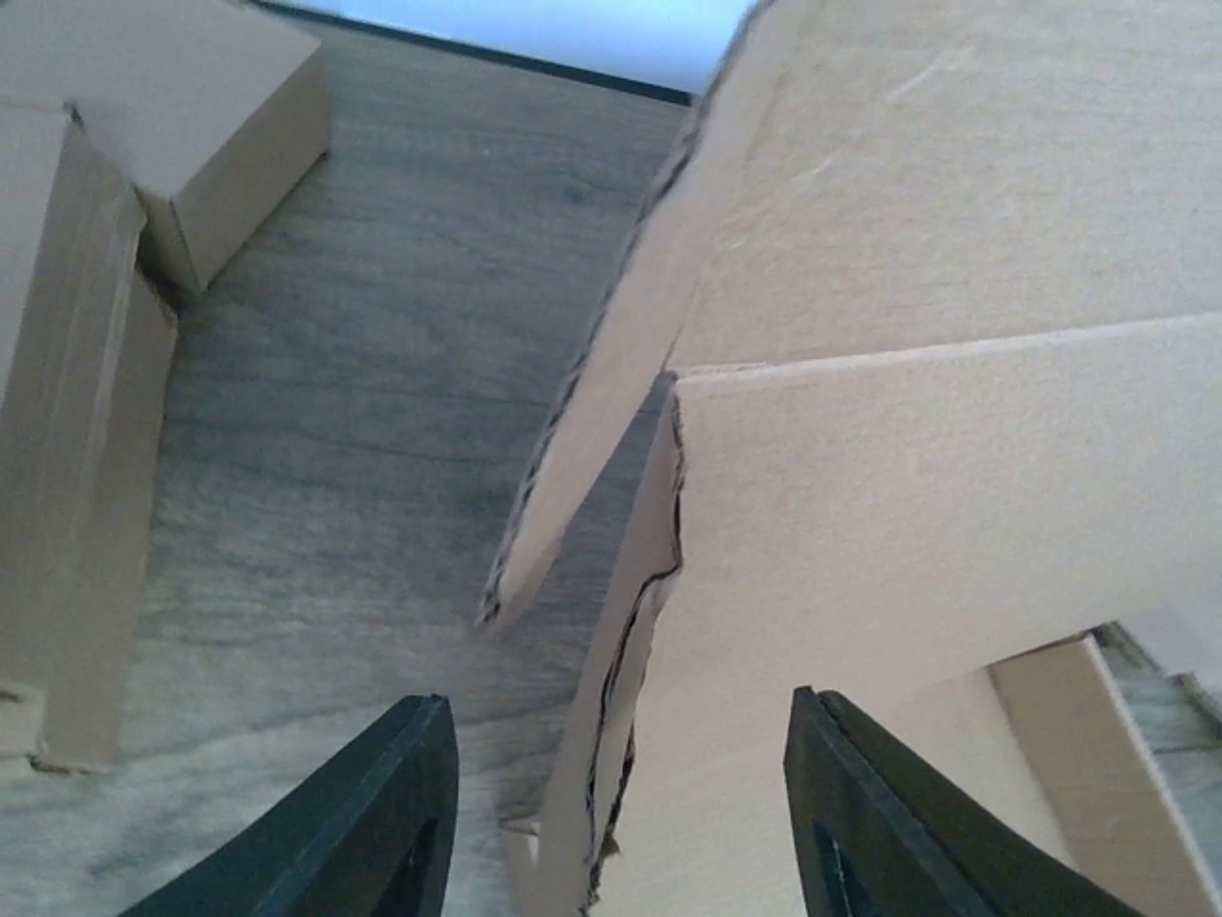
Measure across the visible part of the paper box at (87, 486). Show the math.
Actual size: about 20.6 cm
Opposite edges: (87, 142), (87, 767)
Size in the image = 767 - 142 = 625 px
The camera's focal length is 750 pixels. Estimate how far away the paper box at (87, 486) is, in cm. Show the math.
Distance from the camera = focal length * actual size / size in the image = 750 * 20.6 / 625 = 24.7 cm
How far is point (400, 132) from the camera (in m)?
0.41
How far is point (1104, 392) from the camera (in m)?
0.16
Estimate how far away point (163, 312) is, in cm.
31.0
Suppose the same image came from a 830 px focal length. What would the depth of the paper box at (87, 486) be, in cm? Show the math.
Distance from the camera = focal length * actual size / size in the image = 830 * 20.6 / 625 = 27.4 cm
